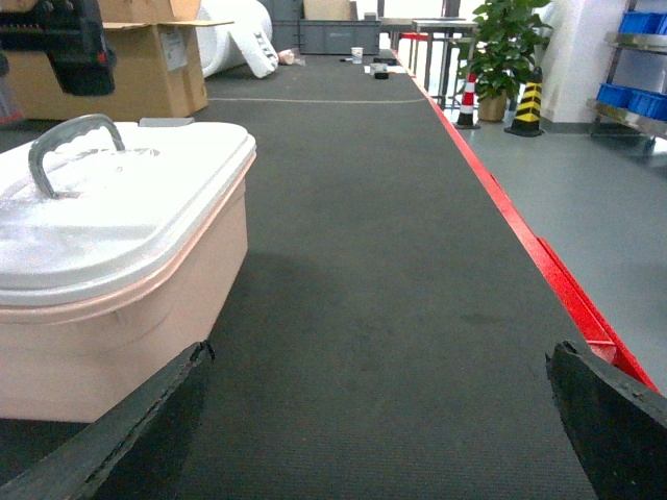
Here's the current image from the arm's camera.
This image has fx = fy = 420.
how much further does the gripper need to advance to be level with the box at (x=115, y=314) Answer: 0.123 m
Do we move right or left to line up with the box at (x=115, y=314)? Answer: left
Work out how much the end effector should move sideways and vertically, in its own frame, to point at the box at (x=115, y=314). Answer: 0.147 m left, then 0.085 m down
